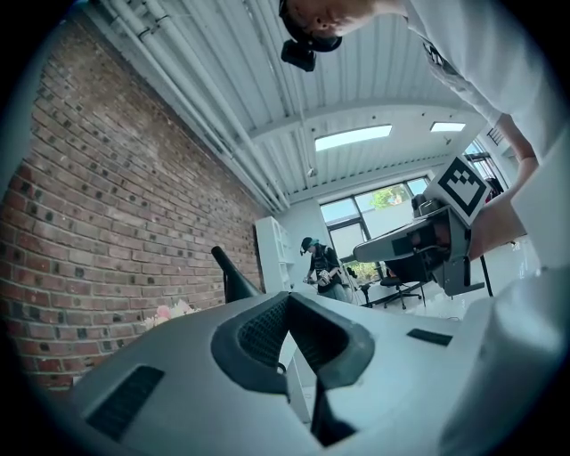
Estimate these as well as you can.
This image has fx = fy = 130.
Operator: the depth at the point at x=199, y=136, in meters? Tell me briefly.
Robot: Its depth is about 1.17 m.
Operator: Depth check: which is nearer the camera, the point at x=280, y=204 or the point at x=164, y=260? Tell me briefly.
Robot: The nearer one is the point at x=164, y=260.
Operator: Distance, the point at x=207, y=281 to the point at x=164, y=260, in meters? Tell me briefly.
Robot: About 0.38 m apart.
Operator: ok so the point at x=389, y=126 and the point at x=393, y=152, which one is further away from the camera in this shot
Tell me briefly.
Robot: The point at x=393, y=152, it's more distant.
